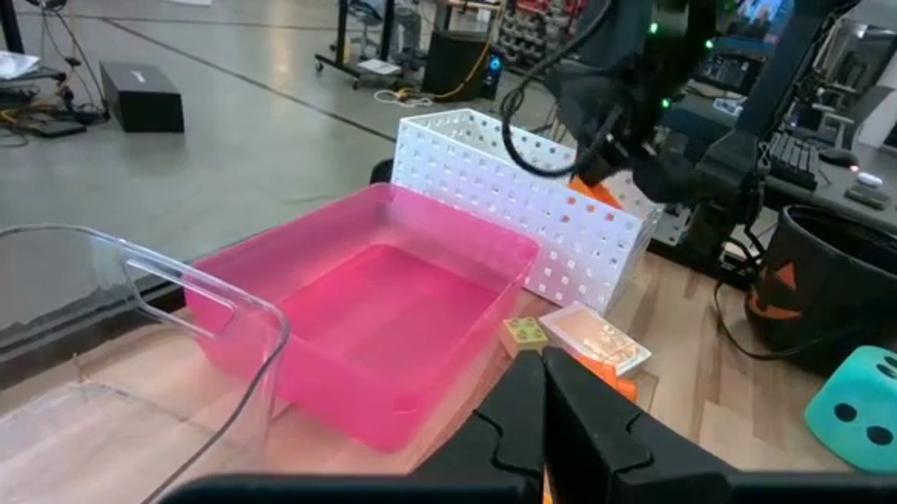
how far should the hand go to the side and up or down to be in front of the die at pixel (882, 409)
Adjust 11.9 in to the right and 7.0 in down.
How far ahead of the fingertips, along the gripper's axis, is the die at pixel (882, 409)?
9.6 in or so.
